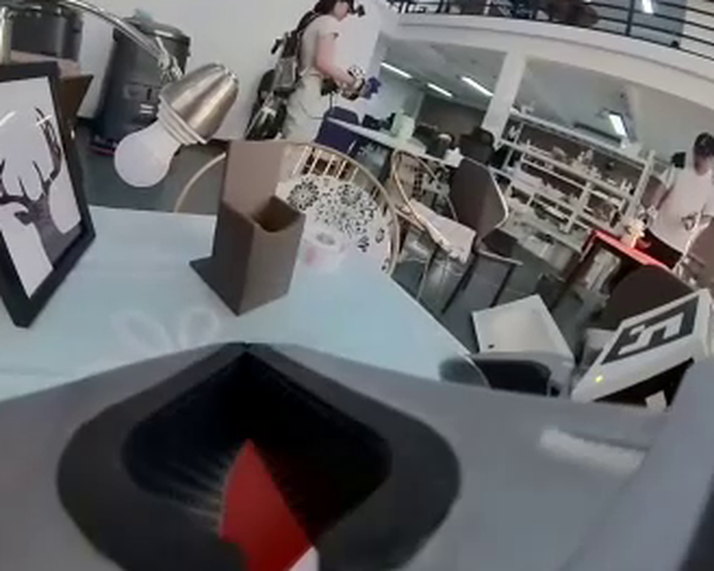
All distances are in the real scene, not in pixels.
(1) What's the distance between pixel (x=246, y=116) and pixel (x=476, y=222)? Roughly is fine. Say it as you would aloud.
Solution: two hundred thirty-one centimetres
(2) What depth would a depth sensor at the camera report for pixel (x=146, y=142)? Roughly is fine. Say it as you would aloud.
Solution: twenty centimetres
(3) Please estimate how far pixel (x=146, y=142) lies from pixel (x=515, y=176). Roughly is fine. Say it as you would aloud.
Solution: five hundred twenty-four centimetres
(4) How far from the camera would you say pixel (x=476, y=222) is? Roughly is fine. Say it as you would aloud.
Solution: one hundred seventy-one centimetres
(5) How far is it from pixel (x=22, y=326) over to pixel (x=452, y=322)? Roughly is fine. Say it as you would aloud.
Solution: two hundred twenty-eight centimetres
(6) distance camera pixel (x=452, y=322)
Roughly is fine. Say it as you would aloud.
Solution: two hundred twenty-eight centimetres
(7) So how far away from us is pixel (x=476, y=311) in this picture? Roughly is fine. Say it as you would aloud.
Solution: two hundred fifty centimetres
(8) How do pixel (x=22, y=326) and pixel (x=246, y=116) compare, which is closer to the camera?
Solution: pixel (x=22, y=326)
